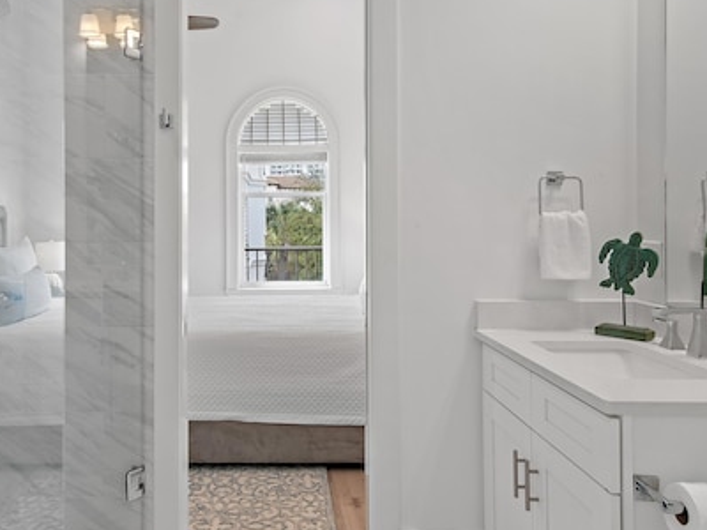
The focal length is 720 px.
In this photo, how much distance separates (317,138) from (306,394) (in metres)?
2.87

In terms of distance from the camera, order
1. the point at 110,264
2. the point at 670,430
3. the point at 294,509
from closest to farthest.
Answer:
1. the point at 670,430
2. the point at 110,264
3. the point at 294,509

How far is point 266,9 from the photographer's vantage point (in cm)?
541

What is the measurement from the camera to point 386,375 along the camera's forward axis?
2479 millimetres

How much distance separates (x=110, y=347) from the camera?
7.25 feet

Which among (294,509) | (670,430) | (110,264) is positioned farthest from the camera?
(294,509)

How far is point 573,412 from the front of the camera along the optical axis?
174 centimetres

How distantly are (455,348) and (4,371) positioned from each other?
146 cm

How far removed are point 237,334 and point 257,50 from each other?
285cm

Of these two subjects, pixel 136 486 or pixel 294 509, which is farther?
pixel 294 509

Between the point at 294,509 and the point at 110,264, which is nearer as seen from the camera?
the point at 110,264

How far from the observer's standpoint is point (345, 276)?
5667 mm

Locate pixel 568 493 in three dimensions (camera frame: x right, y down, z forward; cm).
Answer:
(50, 54, 178)

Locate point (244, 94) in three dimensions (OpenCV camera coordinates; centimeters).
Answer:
(-85, -134, 551)

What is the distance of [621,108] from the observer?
8.42 feet

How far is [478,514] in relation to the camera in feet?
8.30

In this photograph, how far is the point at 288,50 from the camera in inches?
216

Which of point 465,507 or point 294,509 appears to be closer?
point 465,507

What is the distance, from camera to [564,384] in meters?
1.75

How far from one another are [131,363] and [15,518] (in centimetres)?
70

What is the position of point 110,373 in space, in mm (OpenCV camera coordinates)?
(-769, 345, 2214)

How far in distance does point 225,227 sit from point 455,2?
3.44 m

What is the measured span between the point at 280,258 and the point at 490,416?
3623 mm
